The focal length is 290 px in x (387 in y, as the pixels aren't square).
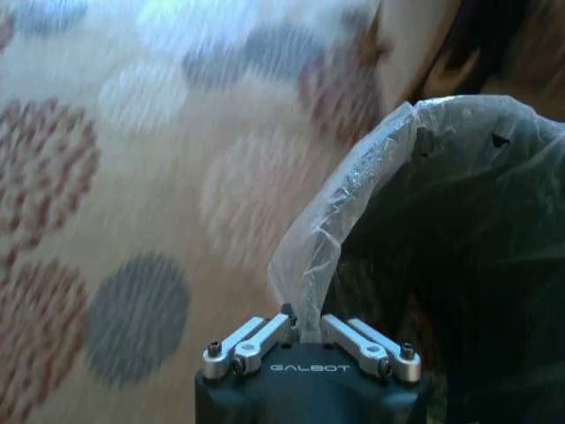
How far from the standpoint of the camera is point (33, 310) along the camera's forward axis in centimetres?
54.9

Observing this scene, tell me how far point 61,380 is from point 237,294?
0.331m

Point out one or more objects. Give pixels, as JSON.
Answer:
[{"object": "trash bin", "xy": [459, 265]}]

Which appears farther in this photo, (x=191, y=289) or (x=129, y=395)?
(x=191, y=289)

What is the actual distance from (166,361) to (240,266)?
0.661 ft

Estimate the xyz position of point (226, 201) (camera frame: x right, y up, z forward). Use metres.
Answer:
(-0.139, 0.021, 0.671)

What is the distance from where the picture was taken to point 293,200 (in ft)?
2.312

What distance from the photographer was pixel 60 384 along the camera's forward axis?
0.508 metres

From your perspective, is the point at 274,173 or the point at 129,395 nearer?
the point at 129,395

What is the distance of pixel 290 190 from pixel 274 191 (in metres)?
0.040

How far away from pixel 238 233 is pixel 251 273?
77 mm

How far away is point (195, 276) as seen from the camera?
62.0cm

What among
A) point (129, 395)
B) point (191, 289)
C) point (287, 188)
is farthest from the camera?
point (287, 188)

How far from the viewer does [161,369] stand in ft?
1.821

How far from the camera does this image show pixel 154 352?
562mm

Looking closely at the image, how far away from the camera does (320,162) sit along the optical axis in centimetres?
73.3

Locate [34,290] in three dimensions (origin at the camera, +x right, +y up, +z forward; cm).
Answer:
(-49.5, -11.3, 56.2)

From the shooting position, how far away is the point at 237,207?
673mm
